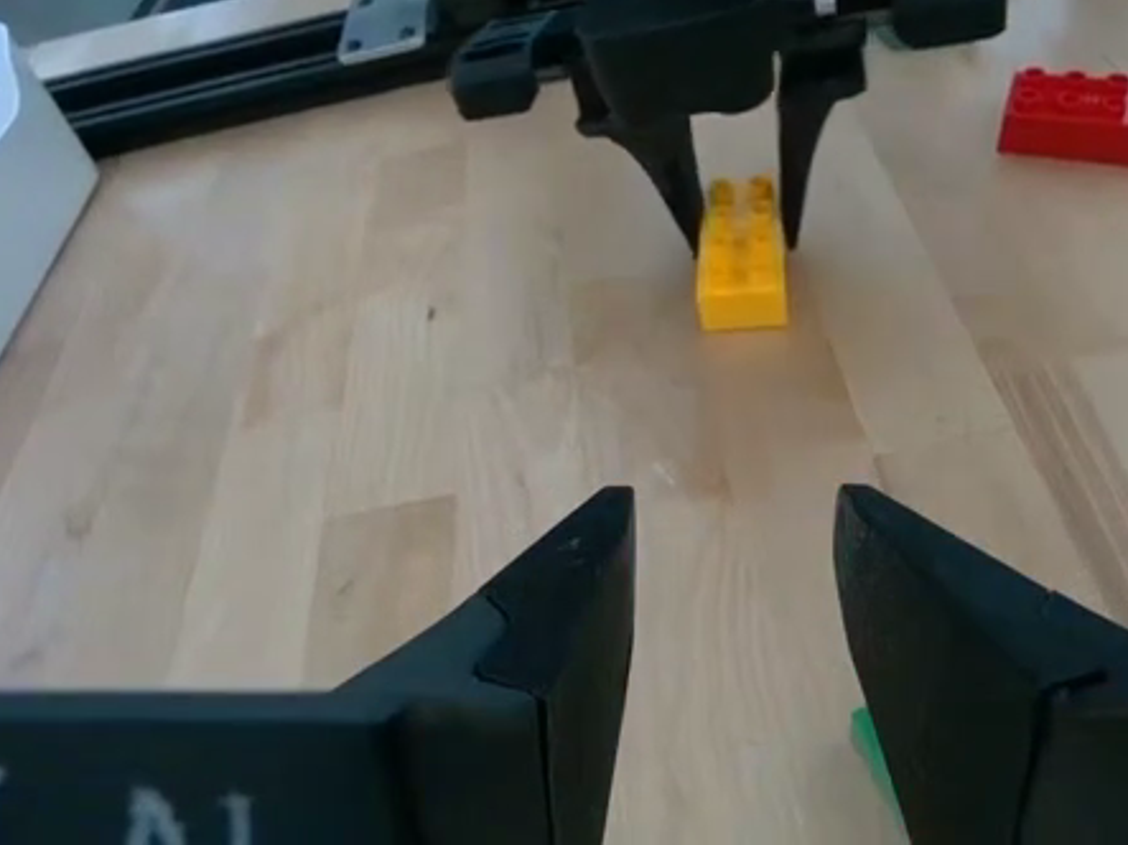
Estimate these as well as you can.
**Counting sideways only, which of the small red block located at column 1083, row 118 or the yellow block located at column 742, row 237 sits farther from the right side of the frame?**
the yellow block

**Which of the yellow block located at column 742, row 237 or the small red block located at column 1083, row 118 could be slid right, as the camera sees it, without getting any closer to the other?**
the small red block

